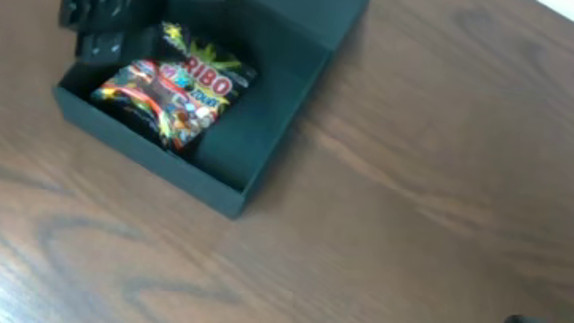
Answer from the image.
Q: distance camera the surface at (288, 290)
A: around 50.3 centimeters
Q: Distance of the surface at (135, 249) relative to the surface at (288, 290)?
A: around 15.3 centimeters
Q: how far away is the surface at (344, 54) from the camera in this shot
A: around 61.2 centimeters
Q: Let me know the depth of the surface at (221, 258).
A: around 49.9 centimeters
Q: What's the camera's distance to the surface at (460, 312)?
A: around 53.6 centimeters
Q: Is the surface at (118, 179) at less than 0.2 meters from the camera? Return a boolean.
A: false
